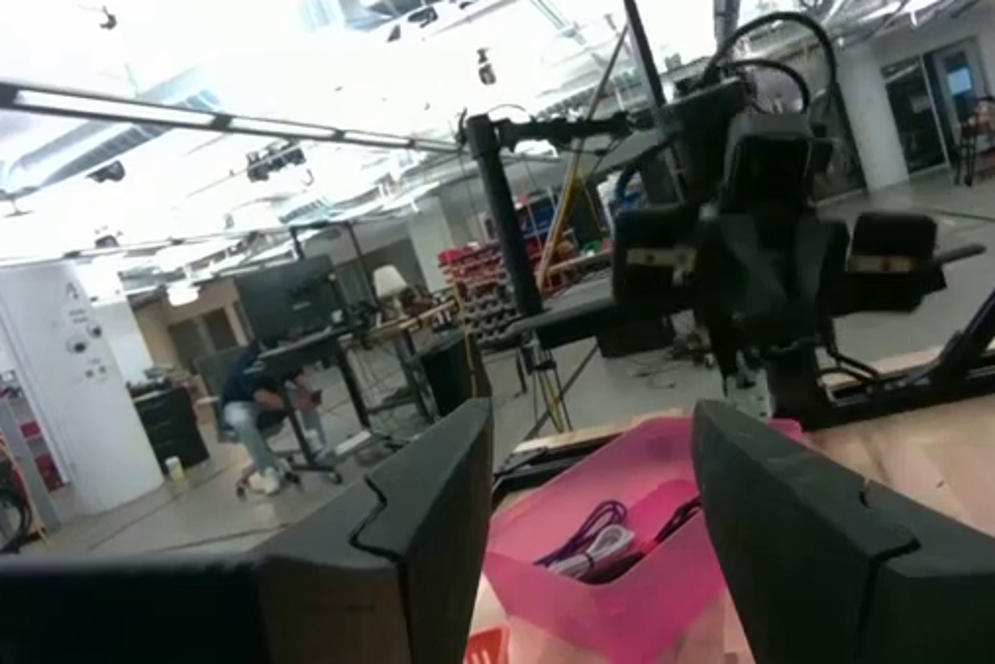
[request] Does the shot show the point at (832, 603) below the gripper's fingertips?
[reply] Yes
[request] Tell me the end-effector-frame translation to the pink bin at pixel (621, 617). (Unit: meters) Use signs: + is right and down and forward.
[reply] [+0.044, +0.279, +0.232]
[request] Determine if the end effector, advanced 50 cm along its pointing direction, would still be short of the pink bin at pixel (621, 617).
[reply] No
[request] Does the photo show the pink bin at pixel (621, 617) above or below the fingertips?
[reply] Below
